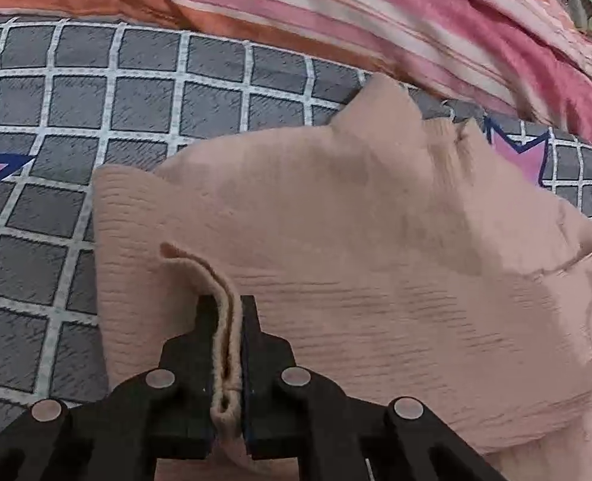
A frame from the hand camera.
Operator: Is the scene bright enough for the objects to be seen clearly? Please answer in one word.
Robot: Yes
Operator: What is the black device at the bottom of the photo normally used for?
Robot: Gripping and holding objects
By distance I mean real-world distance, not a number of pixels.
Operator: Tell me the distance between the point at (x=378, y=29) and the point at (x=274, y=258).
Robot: It's about 18.9 cm.
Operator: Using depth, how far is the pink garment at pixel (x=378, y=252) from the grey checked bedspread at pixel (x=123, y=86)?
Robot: About 17.0 cm apart.
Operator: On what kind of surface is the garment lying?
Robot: It is lying on a dark grey fabric with a pattern of pale grid lines.
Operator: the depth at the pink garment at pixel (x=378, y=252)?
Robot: Somewhere near 18.2 cm.
